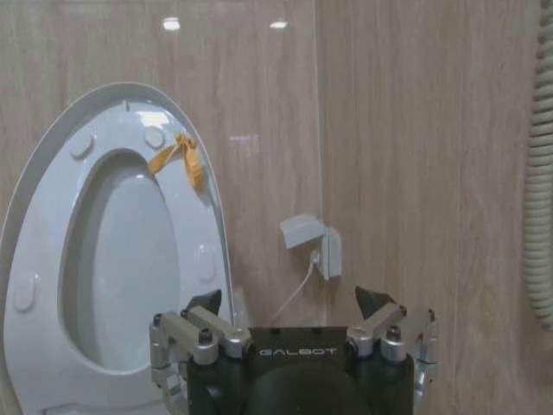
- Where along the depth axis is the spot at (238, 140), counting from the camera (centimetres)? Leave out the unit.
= 81.3
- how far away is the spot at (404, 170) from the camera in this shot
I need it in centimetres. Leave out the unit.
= 44.7
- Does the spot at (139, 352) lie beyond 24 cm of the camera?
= yes
